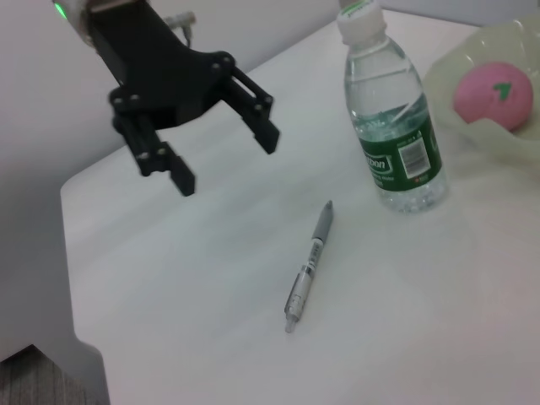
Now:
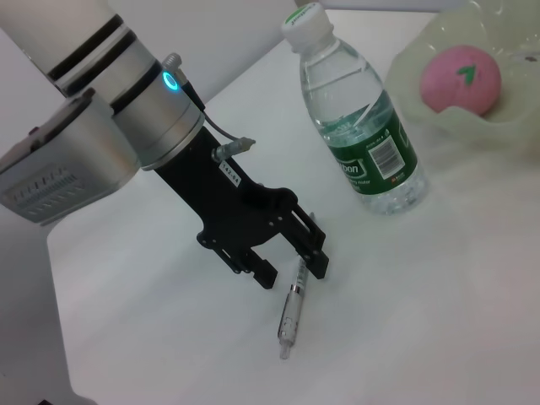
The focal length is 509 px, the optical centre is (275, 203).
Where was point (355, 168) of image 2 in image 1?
[382, 163]
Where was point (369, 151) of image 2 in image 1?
[399, 149]
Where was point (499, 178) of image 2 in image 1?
[517, 193]
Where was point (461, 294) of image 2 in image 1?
[466, 296]
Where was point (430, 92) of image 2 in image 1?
[463, 102]
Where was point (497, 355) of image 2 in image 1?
[493, 356]
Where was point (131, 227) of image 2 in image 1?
[149, 189]
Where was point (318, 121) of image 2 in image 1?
[354, 113]
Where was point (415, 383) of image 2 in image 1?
[412, 370]
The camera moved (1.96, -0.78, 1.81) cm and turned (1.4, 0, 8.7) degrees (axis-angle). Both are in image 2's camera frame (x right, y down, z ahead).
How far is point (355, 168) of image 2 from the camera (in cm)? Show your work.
Same point in image 1: (382, 163)
Lens distortion: small
With the camera's turn undone = (382, 163) rotated by (-1.4, 0, -8.7) degrees = (375, 160)
Parallax in x = 375 - 355 = 20 px
Pixels from centre = 375 - 275 = 100 px
Depth = (focal length * move right - pixels from centre * move ahead) / parallax = (509 * 1.96 - 100 * 1.81) / 20 = (997.64 - 181) / 20 = 816.64 / 20 = 40.8 cm
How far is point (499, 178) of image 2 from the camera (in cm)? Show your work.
Same point in image 1: (517, 193)
Lens distortion: small
With the camera's turn undone = (517, 193) rotated by (-1.4, 0, -8.7) degrees = (513, 169)
Parallax in x = 513 - 499 = 14 px
Pixels from centre = 513 - 275 = 238 px
Depth = (focal length * move right - pixels from centre * move ahead) / parallax = (509 * 1.96 - 238 * 1.81) / 14 = (997.64 - 430.78) / 14 = 566.86 / 14 = 40.5 cm
